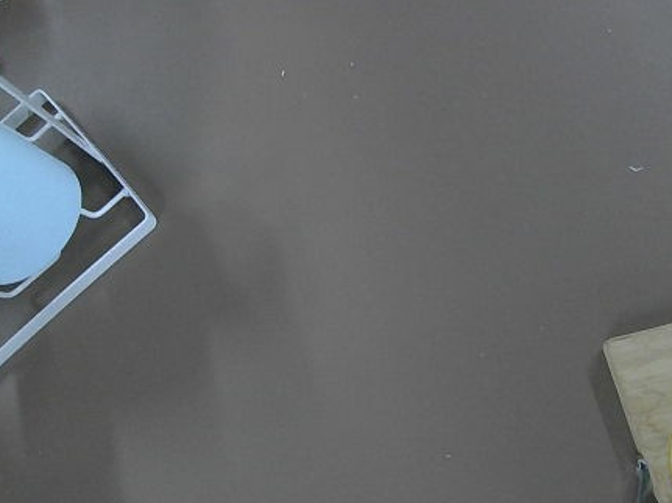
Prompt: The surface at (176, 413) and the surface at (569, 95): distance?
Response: about 30.7 cm

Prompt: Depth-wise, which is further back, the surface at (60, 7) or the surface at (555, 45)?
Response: the surface at (60, 7)

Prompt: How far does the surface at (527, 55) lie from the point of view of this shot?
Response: about 45.5 cm

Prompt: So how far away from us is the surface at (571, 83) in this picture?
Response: about 44.5 cm

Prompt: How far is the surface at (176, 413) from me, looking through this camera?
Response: about 43.6 cm

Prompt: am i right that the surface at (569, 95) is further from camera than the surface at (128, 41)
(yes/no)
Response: no

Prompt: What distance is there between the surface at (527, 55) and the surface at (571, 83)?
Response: about 3.4 cm

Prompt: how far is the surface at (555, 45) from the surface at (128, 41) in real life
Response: about 29.2 cm

